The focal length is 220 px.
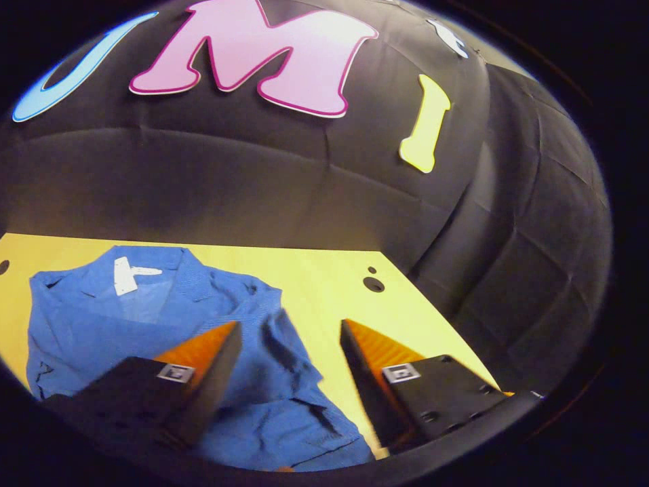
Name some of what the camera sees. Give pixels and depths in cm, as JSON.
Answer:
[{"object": "folded sleeve", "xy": [280, 348], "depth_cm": 24.1}, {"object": "blue button-up garment", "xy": [153, 317], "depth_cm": 20.0}, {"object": "yellow table", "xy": [324, 285], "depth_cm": 41.6}]

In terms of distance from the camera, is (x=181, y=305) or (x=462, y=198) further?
(x=462, y=198)

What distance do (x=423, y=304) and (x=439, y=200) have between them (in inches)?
15.62

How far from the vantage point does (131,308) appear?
7.61 inches

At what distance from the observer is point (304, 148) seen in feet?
1.19

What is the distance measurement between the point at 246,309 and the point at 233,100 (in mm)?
370

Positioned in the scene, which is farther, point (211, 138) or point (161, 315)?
point (211, 138)

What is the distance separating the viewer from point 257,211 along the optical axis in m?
0.41

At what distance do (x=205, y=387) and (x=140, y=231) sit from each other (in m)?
0.42

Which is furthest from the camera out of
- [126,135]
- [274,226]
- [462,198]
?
[462,198]

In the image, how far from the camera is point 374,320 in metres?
0.36

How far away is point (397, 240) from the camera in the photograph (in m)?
0.67

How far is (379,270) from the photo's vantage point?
0.54 metres

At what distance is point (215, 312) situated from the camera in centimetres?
24.9

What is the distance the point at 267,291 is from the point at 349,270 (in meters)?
0.22

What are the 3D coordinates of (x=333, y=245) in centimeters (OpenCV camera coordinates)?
(2.4, 0.7, 56.9)

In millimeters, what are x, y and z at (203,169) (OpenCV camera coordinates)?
(-203, -149, 310)

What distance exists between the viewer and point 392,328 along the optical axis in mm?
356
